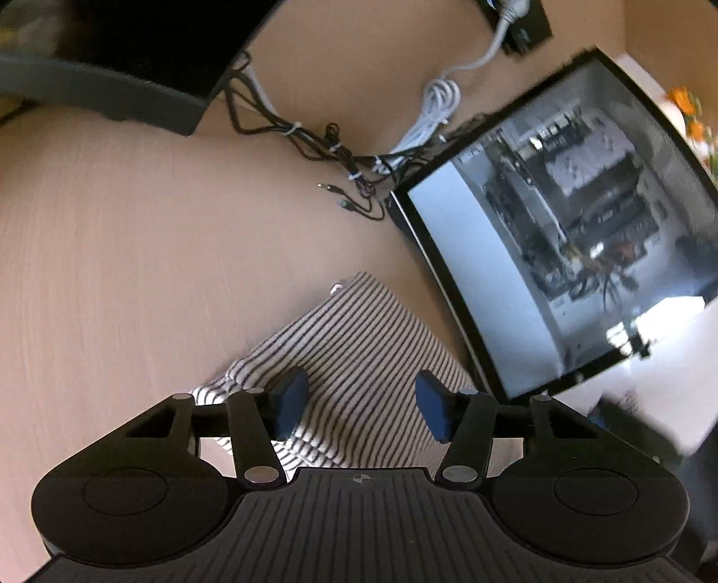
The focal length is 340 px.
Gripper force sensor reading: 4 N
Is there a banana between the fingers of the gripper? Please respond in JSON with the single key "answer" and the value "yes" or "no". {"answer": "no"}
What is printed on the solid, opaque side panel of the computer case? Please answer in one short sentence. The side panel is not opaque; it is transparent and shows the components inside.
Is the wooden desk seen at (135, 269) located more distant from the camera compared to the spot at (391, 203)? nope
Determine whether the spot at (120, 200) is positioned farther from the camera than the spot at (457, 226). nope
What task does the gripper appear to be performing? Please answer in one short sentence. The gripper appears to be reaching for or handling a piece of fabric on the desk.
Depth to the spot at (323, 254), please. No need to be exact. 31 cm
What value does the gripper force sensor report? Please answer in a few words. 4 N
